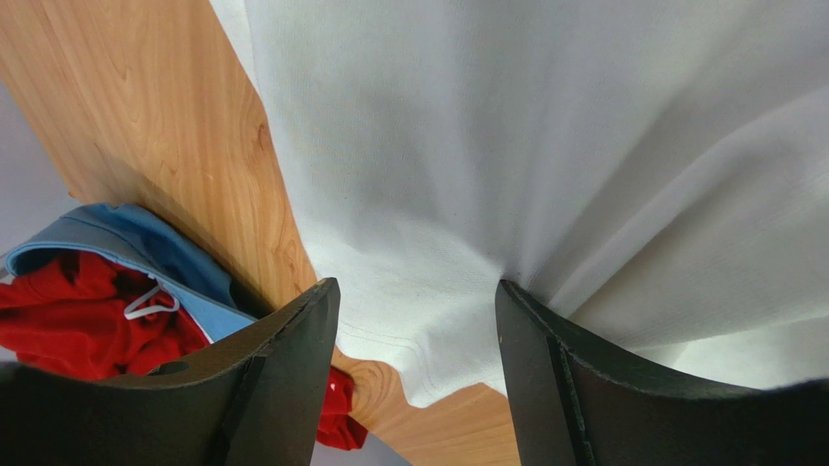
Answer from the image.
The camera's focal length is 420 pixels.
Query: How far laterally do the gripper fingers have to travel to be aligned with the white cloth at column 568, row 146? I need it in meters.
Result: 0.037 m right.
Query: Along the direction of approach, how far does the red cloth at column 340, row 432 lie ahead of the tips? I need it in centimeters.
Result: Around 2.8 cm to go.
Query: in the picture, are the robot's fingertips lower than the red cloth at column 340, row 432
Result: No.
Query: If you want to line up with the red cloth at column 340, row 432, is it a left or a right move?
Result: It's left for the red cloth at column 340, row 432.
